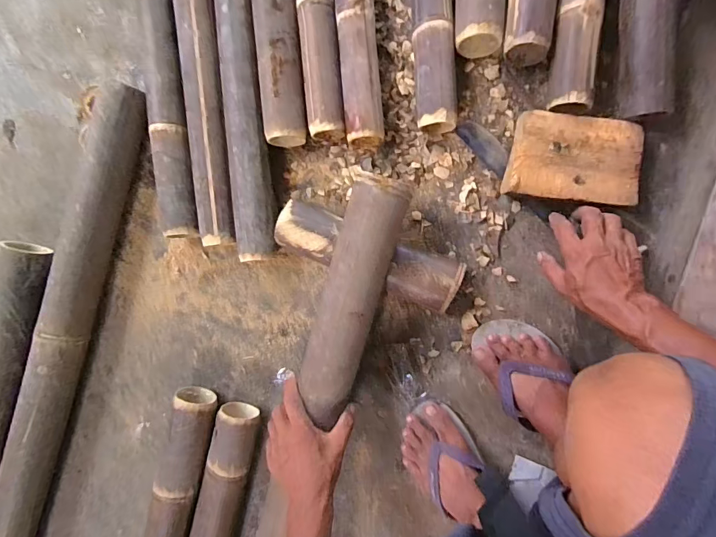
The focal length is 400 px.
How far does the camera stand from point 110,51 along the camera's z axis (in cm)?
68.4

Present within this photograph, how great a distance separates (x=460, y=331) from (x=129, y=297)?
56.7 cm

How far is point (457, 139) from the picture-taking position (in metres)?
0.595

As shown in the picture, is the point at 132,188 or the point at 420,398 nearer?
the point at 420,398

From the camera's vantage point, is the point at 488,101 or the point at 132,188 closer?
the point at 488,101

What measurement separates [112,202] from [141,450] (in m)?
0.432

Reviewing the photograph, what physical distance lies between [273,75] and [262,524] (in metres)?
0.659

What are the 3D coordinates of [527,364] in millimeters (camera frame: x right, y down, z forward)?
(236, 134, 547)

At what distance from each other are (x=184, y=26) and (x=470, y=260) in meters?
0.551

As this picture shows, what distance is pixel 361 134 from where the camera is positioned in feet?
1.883

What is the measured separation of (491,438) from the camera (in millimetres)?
597

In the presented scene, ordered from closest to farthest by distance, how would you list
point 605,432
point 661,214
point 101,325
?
point 605,432, point 661,214, point 101,325

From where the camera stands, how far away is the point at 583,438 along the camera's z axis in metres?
0.204

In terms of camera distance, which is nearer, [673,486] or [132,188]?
[673,486]

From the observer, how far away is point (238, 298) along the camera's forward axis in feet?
2.202

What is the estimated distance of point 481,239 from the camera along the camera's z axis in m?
0.595

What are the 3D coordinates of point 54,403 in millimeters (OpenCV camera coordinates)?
(-501, 224, 665)

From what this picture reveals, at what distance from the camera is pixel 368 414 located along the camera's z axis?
2.060 ft

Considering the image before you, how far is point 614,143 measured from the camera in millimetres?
523

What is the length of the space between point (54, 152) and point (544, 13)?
81.0 centimetres

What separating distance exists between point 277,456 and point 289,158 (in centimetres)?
44.0

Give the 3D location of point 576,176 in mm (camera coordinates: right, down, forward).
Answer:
(292, -122, 525)

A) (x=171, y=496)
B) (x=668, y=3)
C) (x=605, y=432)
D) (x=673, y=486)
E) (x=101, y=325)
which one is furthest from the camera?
(x=101, y=325)
